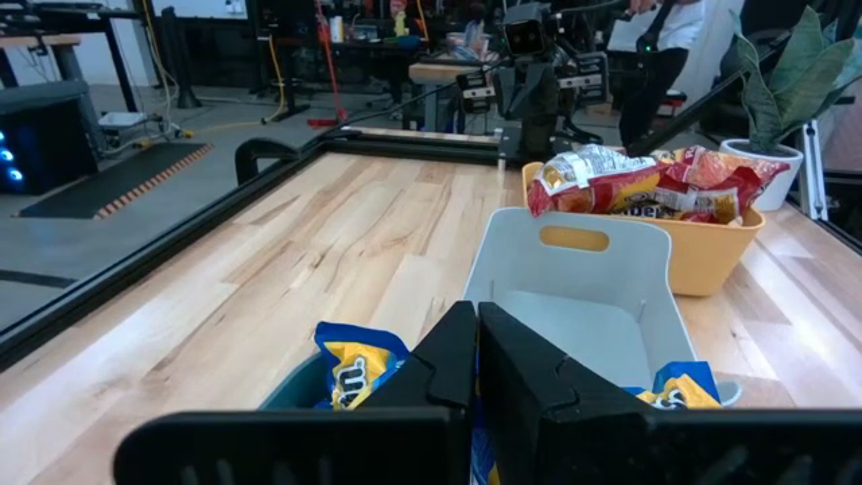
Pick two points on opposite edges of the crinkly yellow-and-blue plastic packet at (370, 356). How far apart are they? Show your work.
True span ≈ 3.6 cm
Opposite edges: (330, 367), (405, 347)
Span in pixels = √((405 - 330)² + (367 - 347)²) = 78 px
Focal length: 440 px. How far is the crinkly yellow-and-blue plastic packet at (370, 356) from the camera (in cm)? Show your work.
Depth = focal length × true span / span in pixels = 440 × 3.6 / 78 = 20.3 cm
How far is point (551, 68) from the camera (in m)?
0.500
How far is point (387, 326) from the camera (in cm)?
37.0
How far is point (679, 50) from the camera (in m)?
2.060
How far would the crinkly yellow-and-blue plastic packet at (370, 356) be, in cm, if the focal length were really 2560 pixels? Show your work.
Depth = focal length × true span / span in pixels = 2560 × 3.6 / 78 = 118.2 cm
